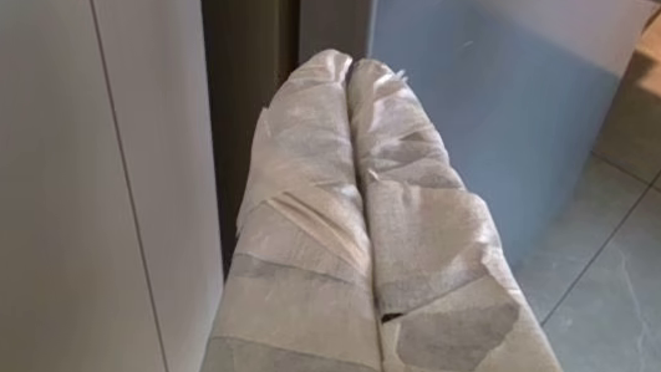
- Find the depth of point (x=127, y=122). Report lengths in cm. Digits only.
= 43.4
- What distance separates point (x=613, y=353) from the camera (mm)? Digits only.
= 1190
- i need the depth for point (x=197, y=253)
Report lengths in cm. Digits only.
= 59.2
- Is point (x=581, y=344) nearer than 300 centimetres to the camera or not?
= yes
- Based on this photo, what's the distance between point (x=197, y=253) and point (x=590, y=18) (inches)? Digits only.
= 17.2
